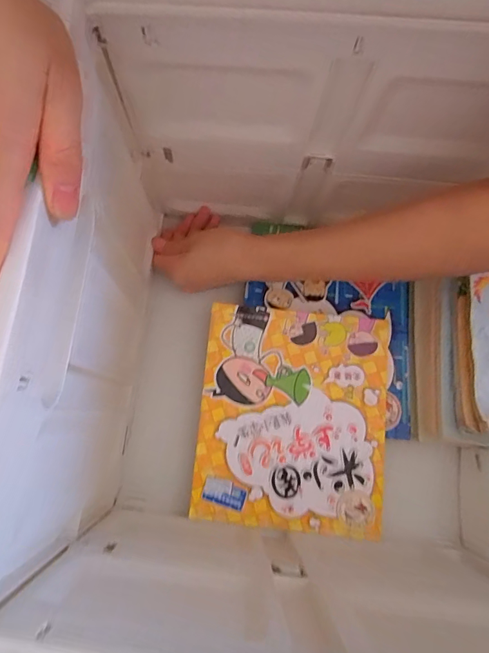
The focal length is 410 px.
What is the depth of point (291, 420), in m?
0.40
